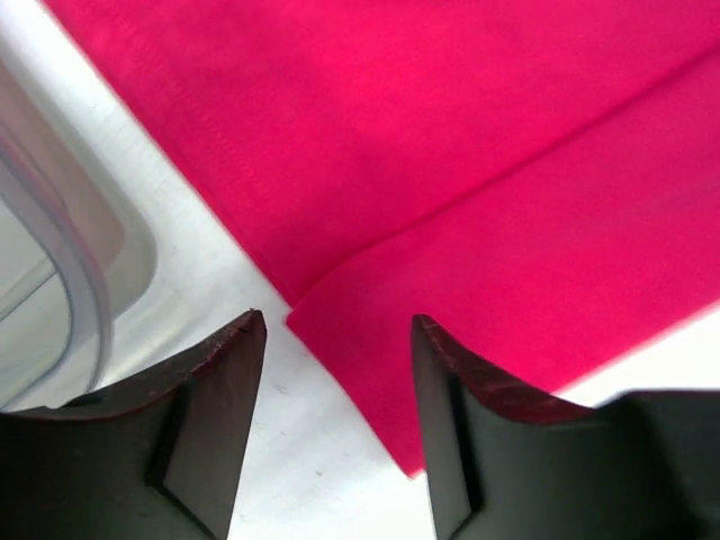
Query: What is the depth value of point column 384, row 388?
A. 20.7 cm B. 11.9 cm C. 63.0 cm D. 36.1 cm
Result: A
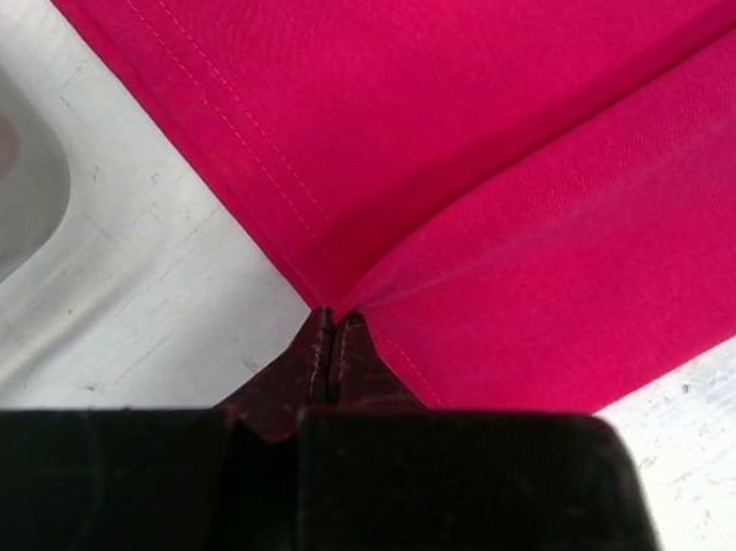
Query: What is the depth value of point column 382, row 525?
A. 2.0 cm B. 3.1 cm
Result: B
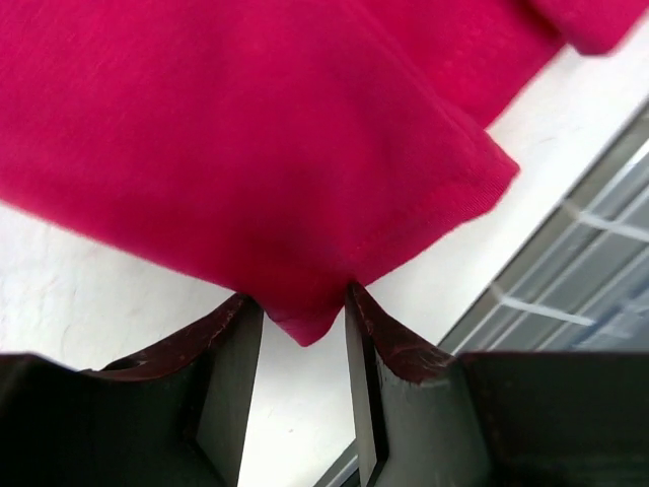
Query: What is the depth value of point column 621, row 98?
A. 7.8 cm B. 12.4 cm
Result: B
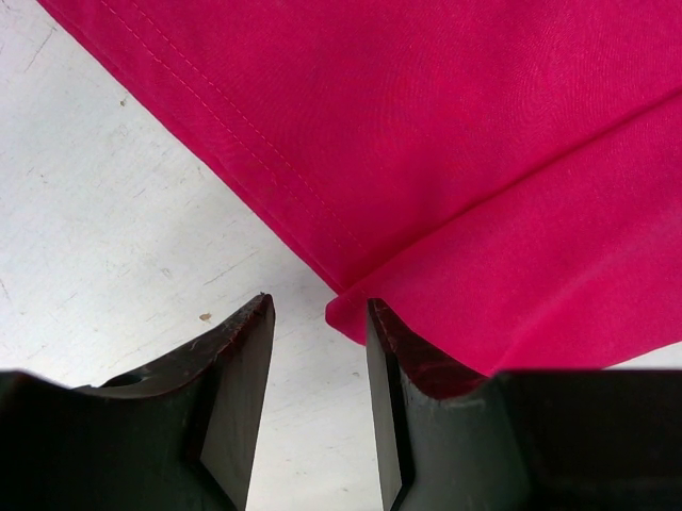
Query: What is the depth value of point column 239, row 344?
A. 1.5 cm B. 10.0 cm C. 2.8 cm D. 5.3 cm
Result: B
